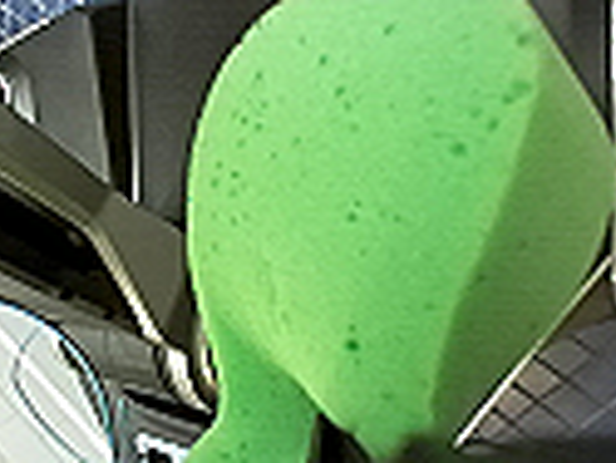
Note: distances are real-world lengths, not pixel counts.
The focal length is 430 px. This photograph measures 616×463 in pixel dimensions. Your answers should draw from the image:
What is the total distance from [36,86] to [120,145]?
125 mm

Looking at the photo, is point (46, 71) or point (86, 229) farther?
point (46, 71)

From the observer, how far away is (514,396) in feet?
1.872

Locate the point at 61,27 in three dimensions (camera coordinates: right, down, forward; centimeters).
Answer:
(-25.5, -21.2, 43.2)

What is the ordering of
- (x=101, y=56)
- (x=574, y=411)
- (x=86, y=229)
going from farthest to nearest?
1. (x=574, y=411)
2. (x=101, y=56)
3. (x=86, y=229)

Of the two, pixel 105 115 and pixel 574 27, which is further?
pixel 105 115

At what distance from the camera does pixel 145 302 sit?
0.263 metres

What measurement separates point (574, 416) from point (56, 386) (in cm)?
118.8

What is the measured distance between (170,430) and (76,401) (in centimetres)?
86.3

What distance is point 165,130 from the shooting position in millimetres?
413

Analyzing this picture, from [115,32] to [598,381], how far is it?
0.667 m

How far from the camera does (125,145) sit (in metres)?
0.437

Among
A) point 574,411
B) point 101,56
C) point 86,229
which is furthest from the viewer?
point 574,411

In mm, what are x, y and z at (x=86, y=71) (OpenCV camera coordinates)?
(-227, -164, 428)

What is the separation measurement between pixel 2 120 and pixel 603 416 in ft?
2.157

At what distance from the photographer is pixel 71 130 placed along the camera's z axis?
43.8cm

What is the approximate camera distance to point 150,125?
42.2 cm

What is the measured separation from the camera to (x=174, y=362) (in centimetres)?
28.4

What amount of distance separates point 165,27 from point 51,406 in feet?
3.596

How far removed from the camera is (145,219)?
274 millimetres

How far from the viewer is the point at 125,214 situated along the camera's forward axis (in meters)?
0.262

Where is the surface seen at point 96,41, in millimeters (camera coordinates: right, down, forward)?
(-215, -193, 425)

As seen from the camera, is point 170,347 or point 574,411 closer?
point 170,347
